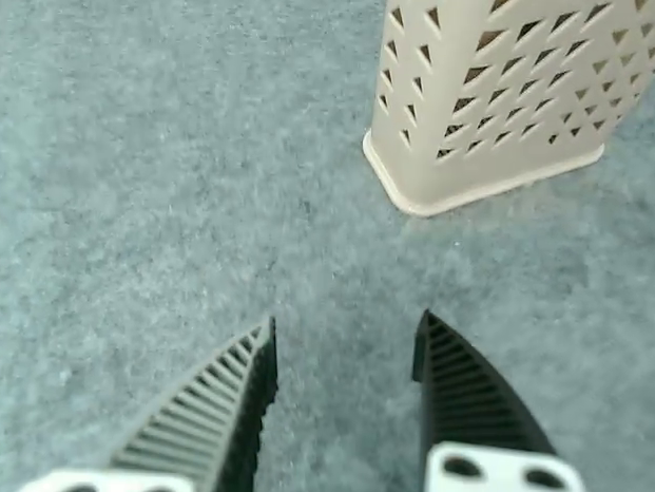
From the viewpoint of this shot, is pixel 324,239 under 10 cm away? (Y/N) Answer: N
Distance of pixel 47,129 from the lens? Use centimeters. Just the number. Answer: 24.1
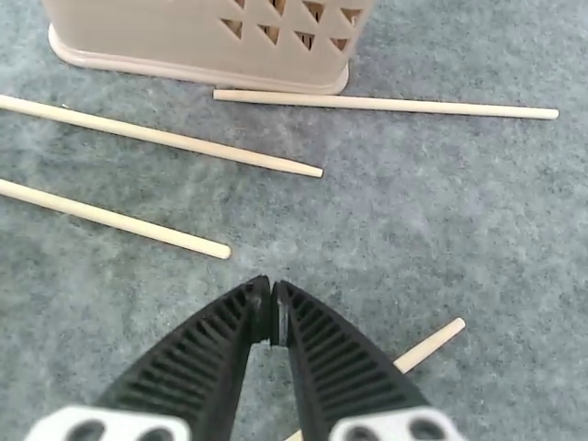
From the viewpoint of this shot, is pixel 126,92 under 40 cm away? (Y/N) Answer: Y
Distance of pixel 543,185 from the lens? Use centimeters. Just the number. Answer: 20.0
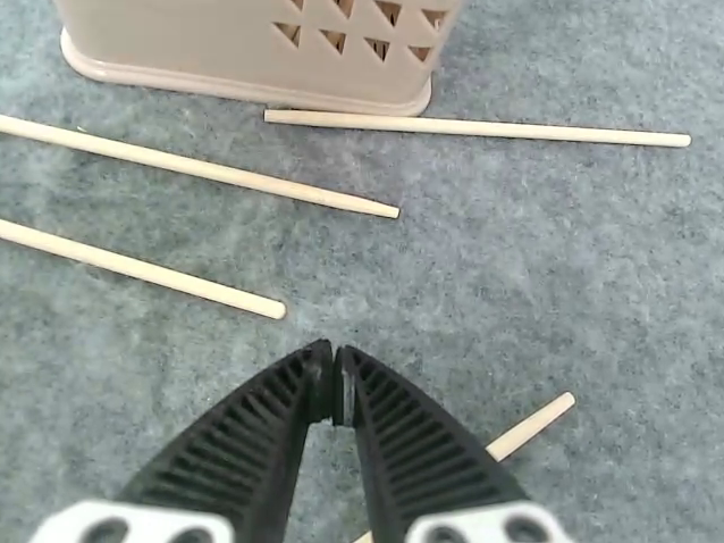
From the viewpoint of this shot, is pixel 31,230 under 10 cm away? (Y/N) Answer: N
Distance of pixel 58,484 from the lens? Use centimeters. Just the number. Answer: 14.5
